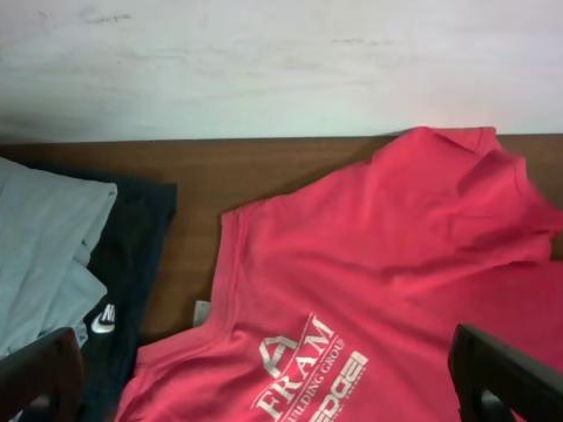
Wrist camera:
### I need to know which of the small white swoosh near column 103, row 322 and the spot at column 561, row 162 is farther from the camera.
the spot at column 561, row 162

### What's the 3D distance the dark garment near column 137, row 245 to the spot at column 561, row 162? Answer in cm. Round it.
48 cm

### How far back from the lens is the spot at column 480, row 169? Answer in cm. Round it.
43 cm

